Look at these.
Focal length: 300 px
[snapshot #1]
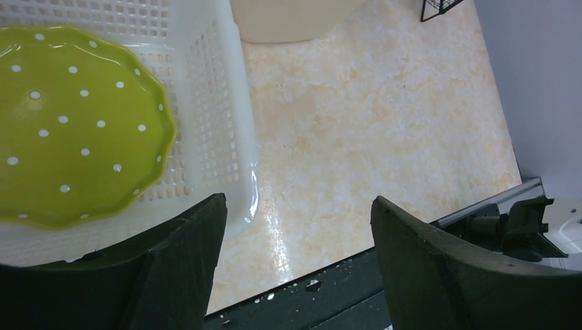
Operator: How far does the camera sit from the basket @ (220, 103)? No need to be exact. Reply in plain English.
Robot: Roughly 12 inches from the viewpoint.
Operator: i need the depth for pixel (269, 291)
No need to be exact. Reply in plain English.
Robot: It's 15 inches away.
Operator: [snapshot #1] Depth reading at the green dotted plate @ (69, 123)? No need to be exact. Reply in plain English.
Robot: Approximately 11 inches.
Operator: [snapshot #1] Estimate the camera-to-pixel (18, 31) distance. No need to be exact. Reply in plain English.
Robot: About 11 inches from the camera.
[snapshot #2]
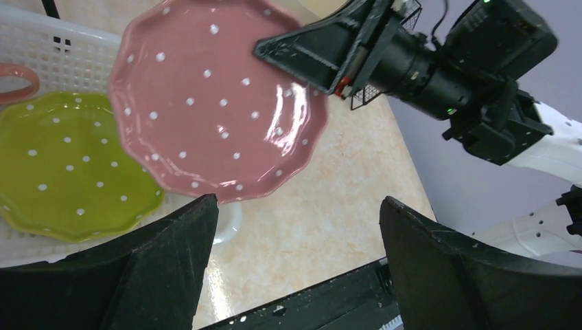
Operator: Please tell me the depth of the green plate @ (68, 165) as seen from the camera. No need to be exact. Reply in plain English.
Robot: 14 inches, roughly.
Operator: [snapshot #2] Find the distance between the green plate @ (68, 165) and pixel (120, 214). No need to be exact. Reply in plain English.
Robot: Just about 3 inches.
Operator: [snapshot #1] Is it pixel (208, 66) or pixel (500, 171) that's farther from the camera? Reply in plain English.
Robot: Probably pixel (500, 171).
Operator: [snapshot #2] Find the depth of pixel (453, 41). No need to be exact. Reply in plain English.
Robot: Around 10 inches.
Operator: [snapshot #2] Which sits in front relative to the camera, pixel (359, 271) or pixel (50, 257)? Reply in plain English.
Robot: It's pixel (50, 257).
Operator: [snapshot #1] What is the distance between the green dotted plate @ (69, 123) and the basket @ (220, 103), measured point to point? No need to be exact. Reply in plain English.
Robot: It's about 6 inches.
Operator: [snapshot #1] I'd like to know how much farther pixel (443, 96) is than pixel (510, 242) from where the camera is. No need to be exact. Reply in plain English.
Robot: by 5 inches
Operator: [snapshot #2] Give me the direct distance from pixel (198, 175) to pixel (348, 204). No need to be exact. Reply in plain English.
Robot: Best guess: 17 inches.
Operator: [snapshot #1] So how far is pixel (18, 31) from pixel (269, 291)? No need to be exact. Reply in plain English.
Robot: Approximately 15 inches.
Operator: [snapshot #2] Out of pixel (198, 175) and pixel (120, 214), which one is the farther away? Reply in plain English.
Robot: That's pixel (120, 214).
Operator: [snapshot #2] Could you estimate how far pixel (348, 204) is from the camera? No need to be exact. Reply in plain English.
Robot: Looks like 26 inches.
